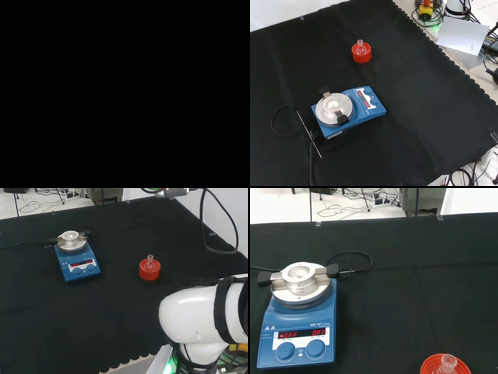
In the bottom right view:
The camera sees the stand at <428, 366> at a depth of 49.5 centimeters.
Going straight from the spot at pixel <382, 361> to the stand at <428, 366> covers 10.8 centimeters.
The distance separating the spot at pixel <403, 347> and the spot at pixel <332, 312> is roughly 18.2 centimeters.
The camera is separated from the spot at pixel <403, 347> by 58.0 centimeters.
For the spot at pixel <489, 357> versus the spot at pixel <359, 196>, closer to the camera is the spot at pixel <489, 357>.
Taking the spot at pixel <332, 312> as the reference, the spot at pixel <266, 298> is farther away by 12.0 centimeters.
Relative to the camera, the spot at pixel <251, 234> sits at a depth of 97.4 centimeters.
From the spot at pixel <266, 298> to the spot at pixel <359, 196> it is 270.5 centimeters.
